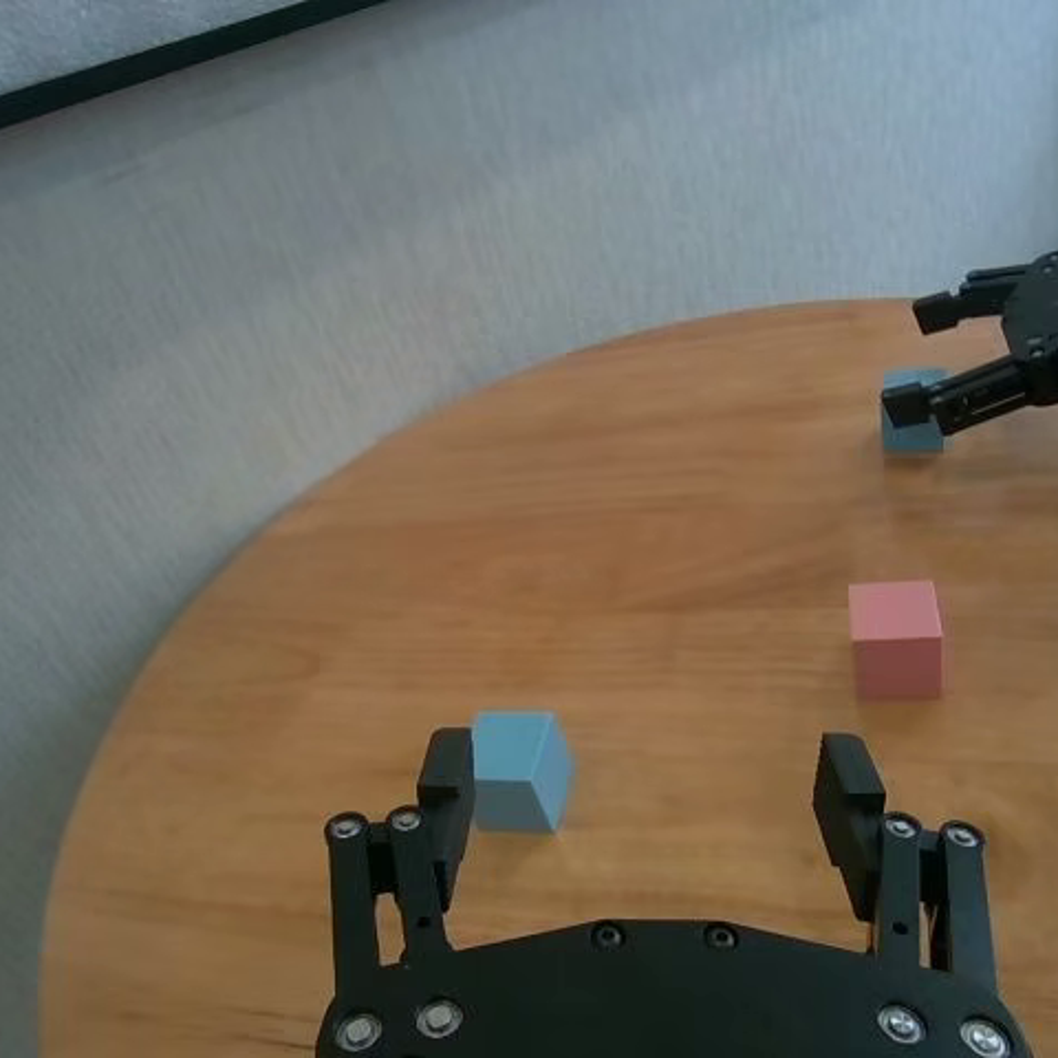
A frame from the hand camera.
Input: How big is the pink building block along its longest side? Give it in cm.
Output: About 4.2 cm, I think.
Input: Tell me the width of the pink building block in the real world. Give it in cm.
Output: Approximately 3.0 cm.
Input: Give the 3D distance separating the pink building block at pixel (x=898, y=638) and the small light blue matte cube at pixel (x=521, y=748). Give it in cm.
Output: Roughly 13.5 cm in a straight line.
